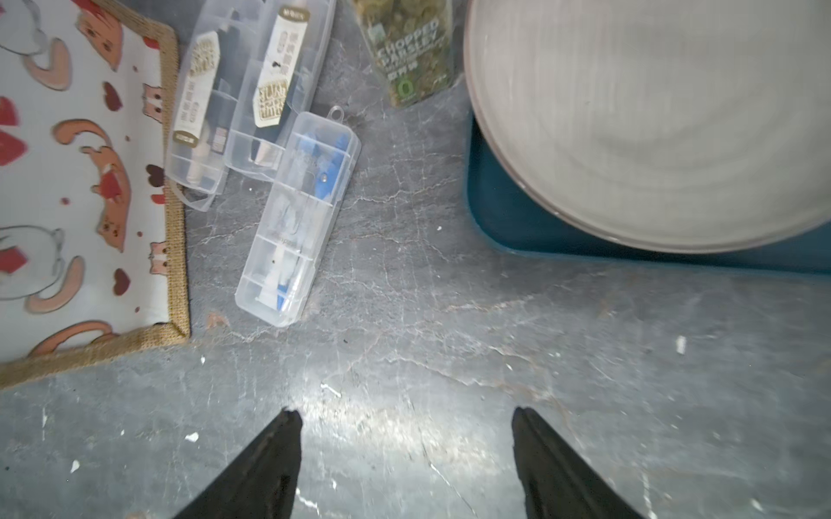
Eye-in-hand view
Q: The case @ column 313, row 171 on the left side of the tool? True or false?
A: true
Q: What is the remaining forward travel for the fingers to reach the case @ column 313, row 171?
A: That'd be 12.2 cm.
